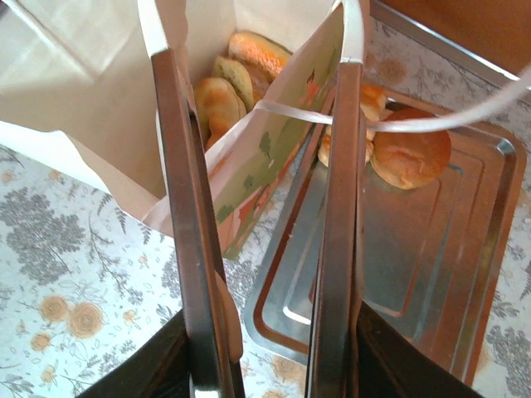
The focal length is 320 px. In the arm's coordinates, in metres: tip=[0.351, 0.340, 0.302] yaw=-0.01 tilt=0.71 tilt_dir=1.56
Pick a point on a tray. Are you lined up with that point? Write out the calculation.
Tray: pixel (436, 238)
Going straight down, the gripper lands at: (272, 289)
Offset right in the image ≈ 0.198 m
Offset up in the image ≈ 0.057 m
Image right, in the arm's axes = (cos(yaw), sin(yaw)) = (cos(-0.01), sin(-0.01)) = (1.000, -0.010)
Image up, in the arm's axes = (-sin(yaw), cos(yaw)) = (0.010, 1.000)
Move = offset right × image right + offset up × image up = 0.198 × (1.000, -0.010) + 0.057 × (0.010, 1.000) = (0.199, 0.055) m
New position = tip + move = (0.351, 0.340) + (0.199, 0.055) = (0.550, 0.395) m
Distance to move = √(0.199² + 0.055²) = 0.206 m
Lined up (within 0.02 m)? 0.206 ≥ 0.02, so no
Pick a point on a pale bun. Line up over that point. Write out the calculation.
Pale bun: pixel (408, 161)
Going straight down, the gripper lands at: (272, 289)
Offset right in the image ≈ 0.155 m
Offset up in the image ≈ 0.138 m
Image right, in the arm's axes = (cos(yaw), sin(yaw)) = (cos(-0.01), sin(-0.01)) = (1.000, -0.010)
Image up, in the arm's axes = (-sin(yaw), cos(yaw)) = (0.010, 1.000)
Move = offset right × image right + offset up × image up = 0.155 × (1.000, -0.010) + 0.138 × (0.010, 1.000) = (0.156, 0.136) m
New position = tip + move = (0.351, 0.340) + (0.156, 0.136) = (0.507, 0.476) m
Distance to move = √(0.156² + 0.136²) = 0.207 m
Lined up already (within 0.02 m)? 0.207 ≥ 0.02, so no
